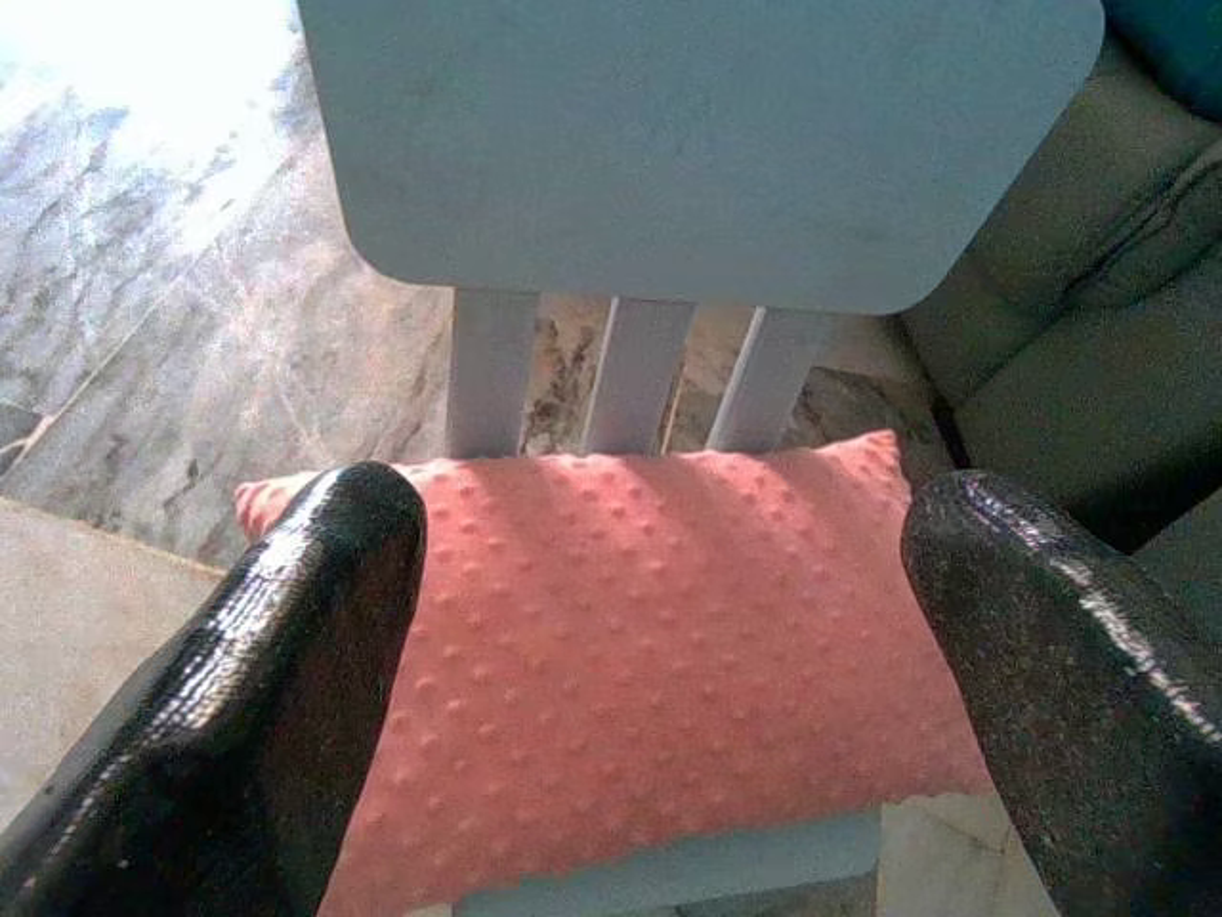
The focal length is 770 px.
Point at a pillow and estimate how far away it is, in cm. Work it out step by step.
Pixel: (669, 648)
Opposite edges: (571, 457), (654, 842)
Size in the image = √((654 − 571)² + (842 − 457)²) = 394 px
Actual size ≈ 21.0 cm
Distance from the camera = focal length × actual size / size in the image = 770 × 21.0 / 394 = 41.0 cm
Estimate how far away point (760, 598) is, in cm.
41.6
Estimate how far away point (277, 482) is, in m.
0.441
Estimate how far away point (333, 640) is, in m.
0.070
